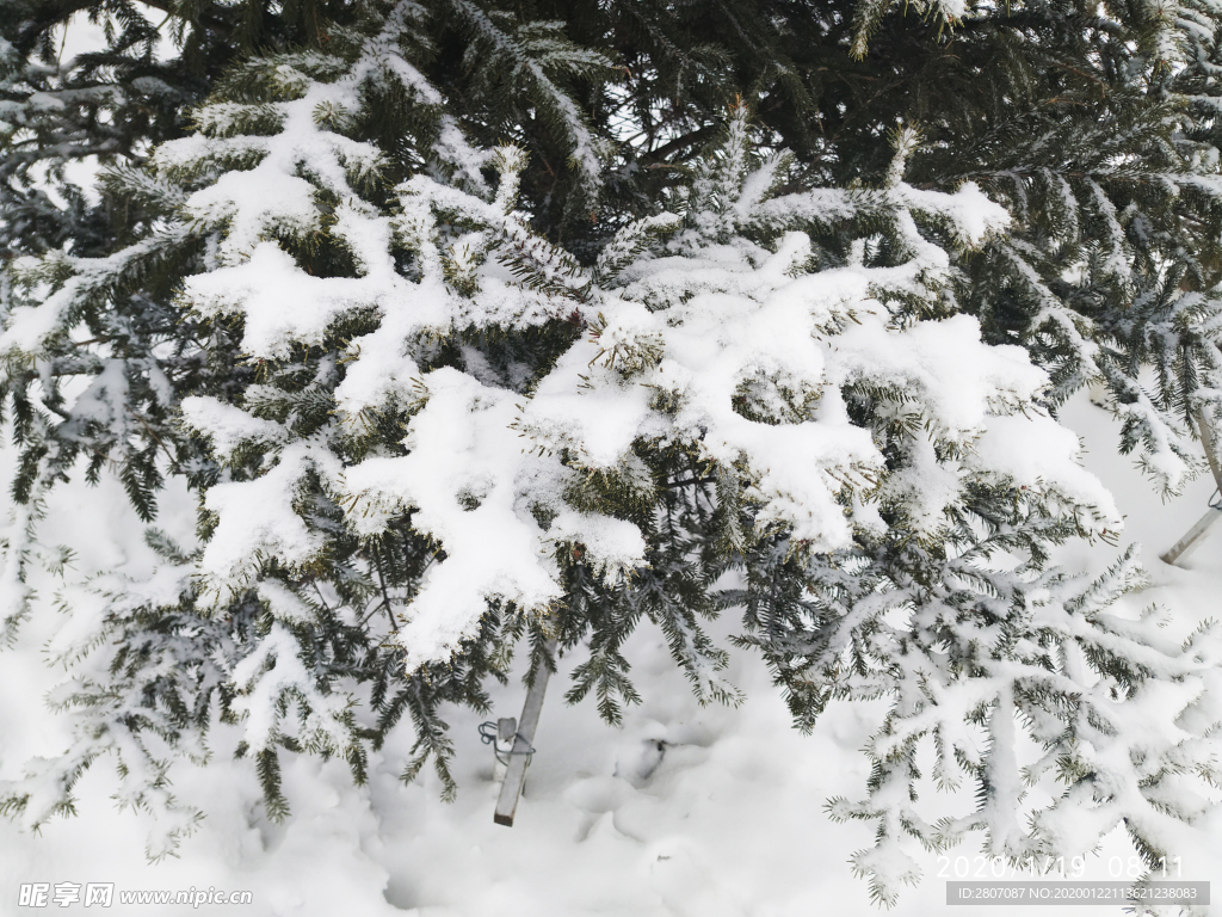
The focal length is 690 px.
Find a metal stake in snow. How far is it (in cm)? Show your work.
Pixel: (522, 748)
Endpoints: (503, 823), (549, 645)
Span in the image = sqrt((549 - 503)^2 + (823 - 645)^2) = 184 px
Actual span ≈ 30.0 cm
Distance = focal length * actual span / span in the image = 690 * 30.0 / 184 = 112.5 cm
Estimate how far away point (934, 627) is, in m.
0.723
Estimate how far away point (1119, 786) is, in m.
0.601
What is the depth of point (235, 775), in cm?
121.9
